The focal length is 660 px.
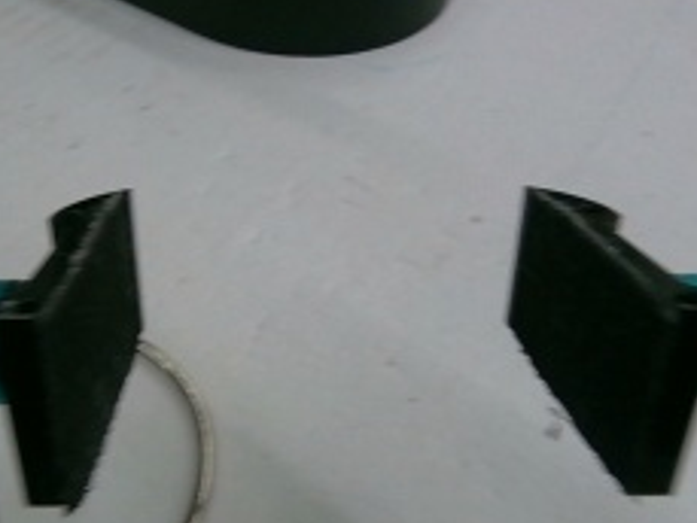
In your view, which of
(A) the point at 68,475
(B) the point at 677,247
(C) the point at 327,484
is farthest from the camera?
(B) the point at 677,247

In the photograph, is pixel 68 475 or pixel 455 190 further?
pixel 455 190

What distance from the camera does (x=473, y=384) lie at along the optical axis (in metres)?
0.18

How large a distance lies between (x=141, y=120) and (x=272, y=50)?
6.8 centimetres

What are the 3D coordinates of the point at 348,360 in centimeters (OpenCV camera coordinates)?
(-0.1, 2.7, 18.3)

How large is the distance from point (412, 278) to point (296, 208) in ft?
0.15

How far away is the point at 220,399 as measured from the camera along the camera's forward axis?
17.0cm

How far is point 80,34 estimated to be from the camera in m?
0.28

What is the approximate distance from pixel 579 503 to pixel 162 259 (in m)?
0.13

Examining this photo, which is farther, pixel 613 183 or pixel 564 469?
pixel 613 183

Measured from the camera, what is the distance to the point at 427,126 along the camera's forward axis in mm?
257

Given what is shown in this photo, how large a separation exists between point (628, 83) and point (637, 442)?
0.788ft

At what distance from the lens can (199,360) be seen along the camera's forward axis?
0.18 metres

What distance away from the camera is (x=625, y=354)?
0.288 ft

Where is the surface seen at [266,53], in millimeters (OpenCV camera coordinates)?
(-35, -88, 279)

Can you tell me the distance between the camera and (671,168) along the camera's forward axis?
25.5cm

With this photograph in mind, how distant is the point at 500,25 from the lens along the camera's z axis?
1.028 feet
